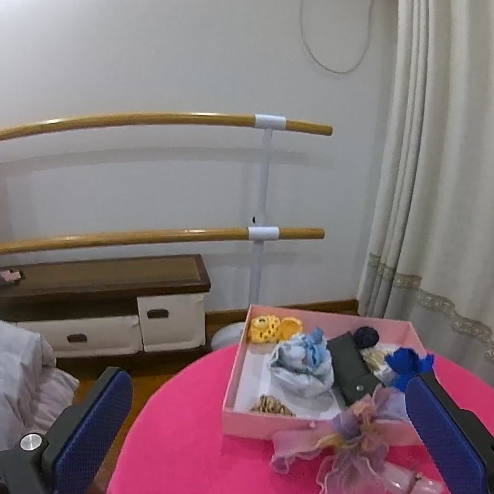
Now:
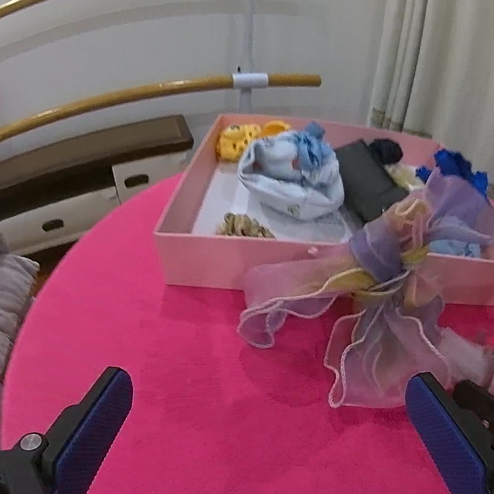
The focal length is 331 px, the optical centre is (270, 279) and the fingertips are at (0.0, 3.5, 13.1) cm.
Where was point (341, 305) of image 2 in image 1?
[326, 451]
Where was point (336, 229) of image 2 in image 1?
[327, 400]
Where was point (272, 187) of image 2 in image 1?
[288, 377]
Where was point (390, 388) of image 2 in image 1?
out of view
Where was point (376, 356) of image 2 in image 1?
[345, 477]
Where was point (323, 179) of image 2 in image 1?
[320, 372]
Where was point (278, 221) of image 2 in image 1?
[290, 395]
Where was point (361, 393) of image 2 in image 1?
out of view
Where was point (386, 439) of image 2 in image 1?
out of view
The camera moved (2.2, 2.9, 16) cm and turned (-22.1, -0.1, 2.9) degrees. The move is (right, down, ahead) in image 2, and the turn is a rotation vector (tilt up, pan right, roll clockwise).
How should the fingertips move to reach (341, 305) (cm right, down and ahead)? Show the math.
In image 1: (326, 451)
Lens distortion: too large to triangulate
Depth by eye ≈ 23.3 cm
Right of the camera = (x - centre x) × depth / focal length = (341 - 270) × 23.3 / 331 = 5.0 cm
Down from the camera = (y - centre y) × depth / focal length = (305 - 279) × 23.3 / 331 = 1.8 cm
From the fingertips = (right, down, depth) - fingertips = (5.0, 1.8, 23.3) - (0.0, 3.5, 13.1) = (5.0, -1.7, 10.2) cm
If I closed now, would that point be between the fingertips? no
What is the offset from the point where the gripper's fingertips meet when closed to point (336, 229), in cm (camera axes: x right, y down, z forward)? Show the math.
In image 1: (327, 400)
Lens distortion: too large to triangulate
Depth by eye ≈ 26.0 cm
Right of the camera = (x - centre x) × depth / focal length = (336 - 270) × 26.0 / 331 = 5.2 cm
Down from the camera = (y - centre y) × depth / focal length = (229 - 279) × 26.0 / 331 = -3.9 cm
From the fingertips = (right, down, depth) - fingertips = (5.2, -3.9, 26.0) - (0.0, 3.5, 13.1) = (5.2, -7.4, 12.9) cm
If I closed now, would that point be between the fingertips? no
